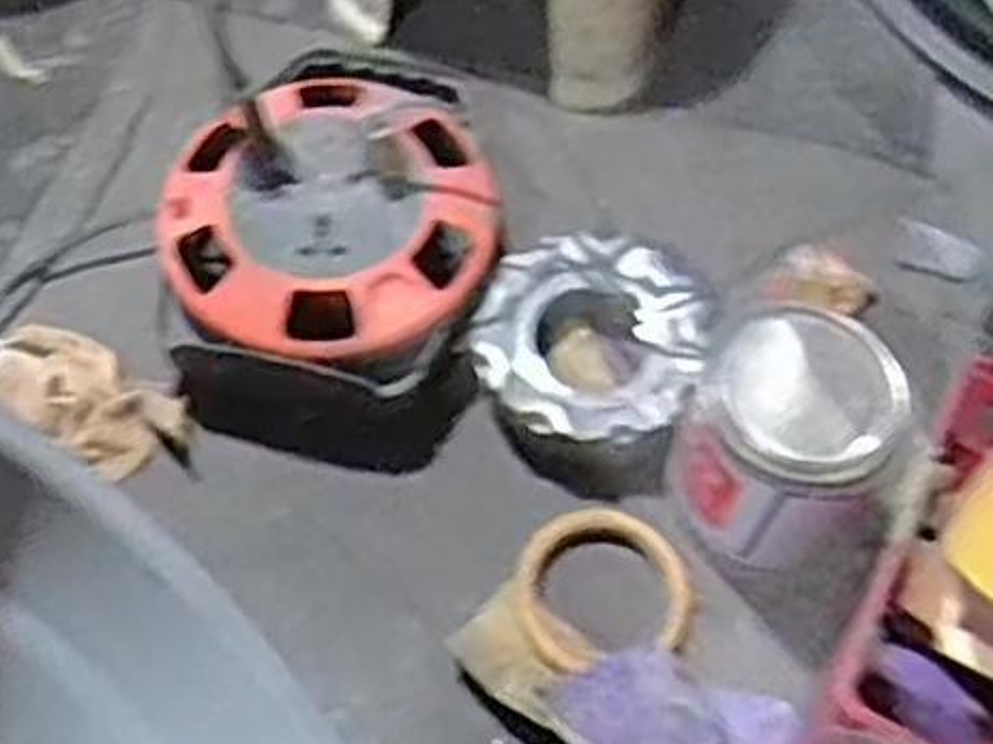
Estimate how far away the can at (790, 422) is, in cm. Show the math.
Opposite edges: (863, 324), (707, 549)
Actual size ~ 14.2 cm
Apparent size = sqrt((863 - 707)**2 + (549 - 324)**2) = 274 px
Focal length ~ 1270 px
Distance = focal length * actual size / apparent size = 1270 * 14.2 / 274 = 65.8 cm
